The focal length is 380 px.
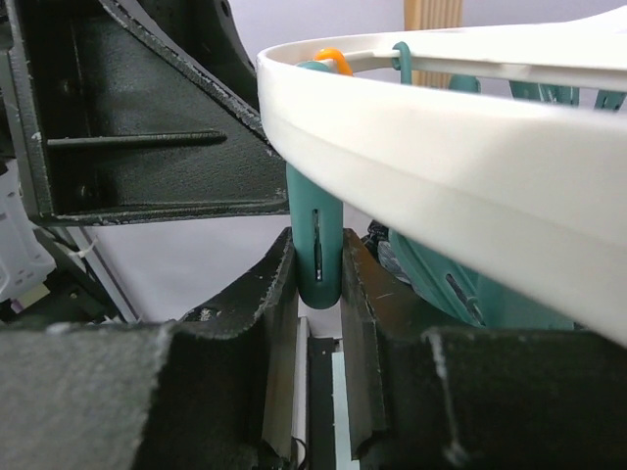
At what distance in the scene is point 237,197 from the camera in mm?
134

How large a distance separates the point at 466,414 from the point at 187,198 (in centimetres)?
11.9

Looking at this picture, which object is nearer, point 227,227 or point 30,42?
point 30,42

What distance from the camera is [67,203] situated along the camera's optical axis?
12.3 centimetres

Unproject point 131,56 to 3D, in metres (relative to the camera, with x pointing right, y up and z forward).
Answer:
(-0.068, 0.059, 0.129)

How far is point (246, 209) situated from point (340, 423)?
16.11 inches

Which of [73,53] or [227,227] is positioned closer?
[73,53]

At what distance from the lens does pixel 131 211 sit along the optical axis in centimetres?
12.7

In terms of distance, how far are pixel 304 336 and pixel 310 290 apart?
0.44 m

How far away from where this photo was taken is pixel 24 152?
116 millimetres

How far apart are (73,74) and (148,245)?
47.2 centimetres

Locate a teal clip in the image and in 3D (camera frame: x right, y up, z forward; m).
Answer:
(316, 251), at (-0.003, -0.009, 0.130)

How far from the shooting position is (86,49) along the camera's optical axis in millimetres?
128

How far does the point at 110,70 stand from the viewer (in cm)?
12.9

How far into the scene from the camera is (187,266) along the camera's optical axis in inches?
22.74

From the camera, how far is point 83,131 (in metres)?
0.13

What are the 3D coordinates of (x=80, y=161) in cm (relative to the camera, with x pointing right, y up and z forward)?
(-8.6, 2.2, 12.8)
